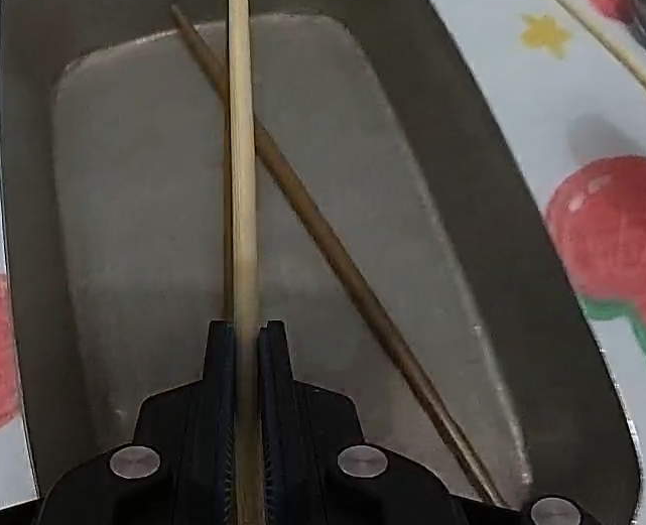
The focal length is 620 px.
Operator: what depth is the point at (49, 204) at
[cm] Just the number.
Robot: 17.1
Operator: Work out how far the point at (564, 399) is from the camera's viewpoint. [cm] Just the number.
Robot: 14.8
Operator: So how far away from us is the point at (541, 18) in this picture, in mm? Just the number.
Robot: 240
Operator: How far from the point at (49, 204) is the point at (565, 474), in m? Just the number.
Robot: 0.166
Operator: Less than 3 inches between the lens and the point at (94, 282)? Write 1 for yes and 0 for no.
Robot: 0
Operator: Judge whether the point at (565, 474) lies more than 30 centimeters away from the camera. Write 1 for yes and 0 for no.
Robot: 0
